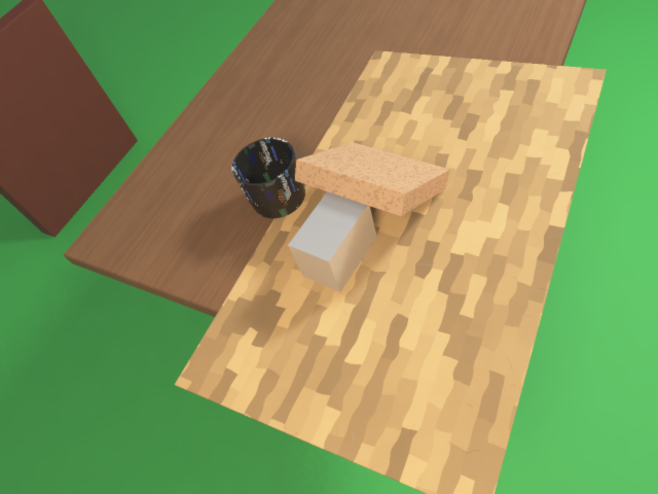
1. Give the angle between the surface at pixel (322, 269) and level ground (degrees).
~90 deg.
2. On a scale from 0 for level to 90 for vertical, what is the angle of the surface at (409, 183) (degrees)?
~33 deg.
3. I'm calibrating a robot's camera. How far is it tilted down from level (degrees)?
~52 deg.
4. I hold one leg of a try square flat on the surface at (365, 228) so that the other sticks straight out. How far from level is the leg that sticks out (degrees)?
~0 deg.
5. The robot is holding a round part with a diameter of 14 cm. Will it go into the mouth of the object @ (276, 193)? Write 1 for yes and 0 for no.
0
